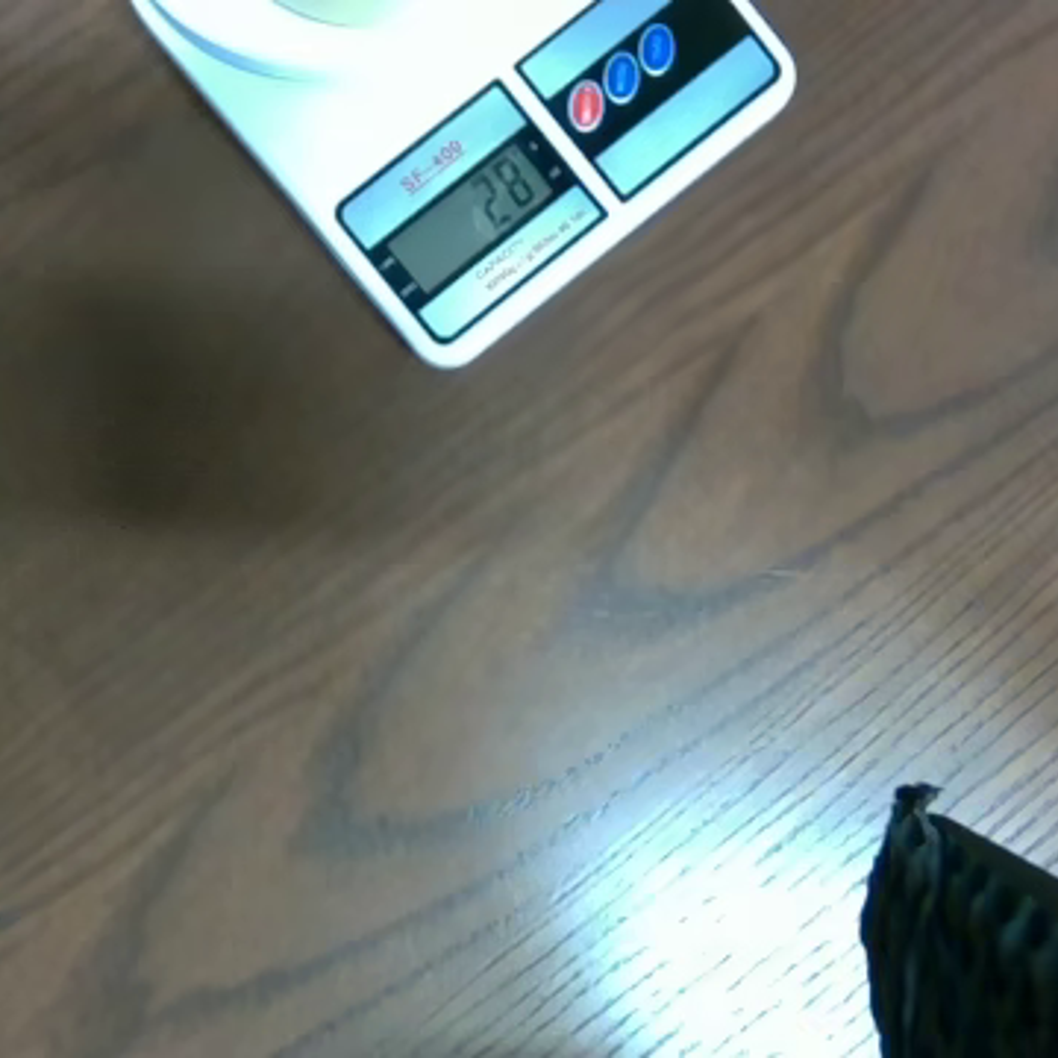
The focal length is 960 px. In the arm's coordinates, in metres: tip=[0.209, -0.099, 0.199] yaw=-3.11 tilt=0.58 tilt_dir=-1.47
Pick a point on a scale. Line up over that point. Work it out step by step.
Scale: pixel (474, 133)
Going straight down, the gripper lands at: (455, 715)
Gap right in the image ≈ 0.006 m
Gap up in the image ≈ 0.179 m
Image right, in the arm's axes = (cos(yaw), sin(yaw)) = (cos(-3.11), sin(-3.11)) = (-1.000, -0.032)
Image up, in the arm's axes = (-sin(yaw), cos(yaw)) = (0.032, -1.000)
Move = gap right × image right + gap up × image up = 0.006 × (-1.000, -0.032) + 0.179 × (0.032, -1.000) = (0.000, -0.179) m
Goal = tip + move = (0.209, -0.099) + (0.000, -0.179) = (0.209, -0.278) m
Length of the move = √(0.000² + (-0.179)²) = 0.179 m
Lined up before the move (within 0.02 m)? 0.179 ≥ 0.02, so no
